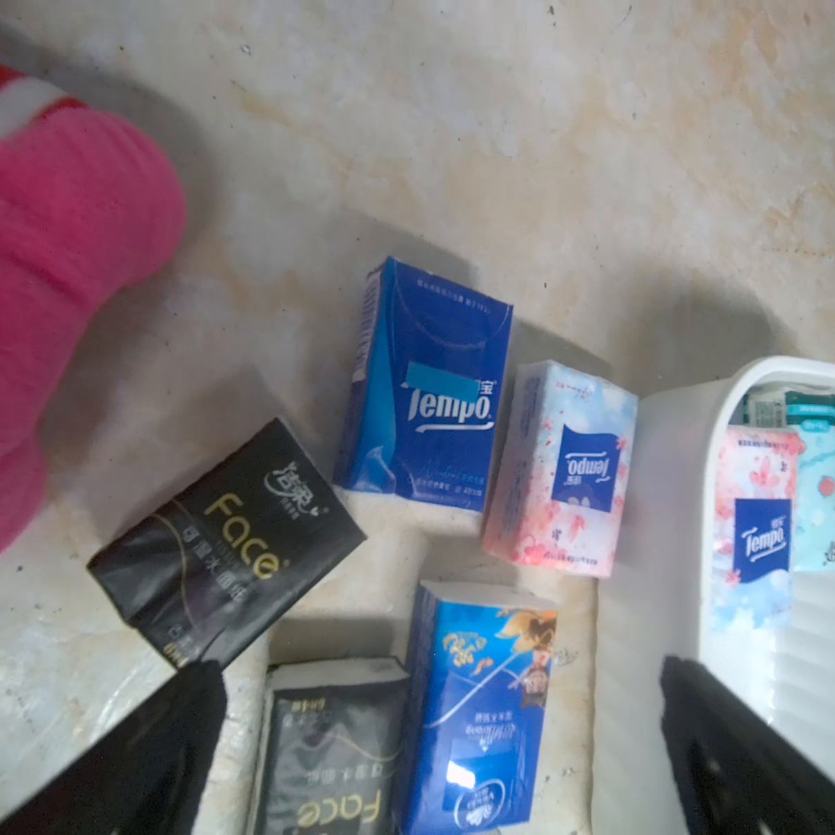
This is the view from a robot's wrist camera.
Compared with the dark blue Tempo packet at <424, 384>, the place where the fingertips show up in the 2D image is lower.
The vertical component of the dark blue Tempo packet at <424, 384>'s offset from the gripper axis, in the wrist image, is 2.8 cm up.
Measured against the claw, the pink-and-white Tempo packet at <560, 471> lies right.
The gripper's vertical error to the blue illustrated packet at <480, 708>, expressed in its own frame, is 6.9 cm down.
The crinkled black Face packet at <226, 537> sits 7.7 cm from the gripper's fingertips.
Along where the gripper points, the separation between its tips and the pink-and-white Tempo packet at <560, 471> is 8.8 cm.
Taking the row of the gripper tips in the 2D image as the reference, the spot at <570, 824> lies below it.
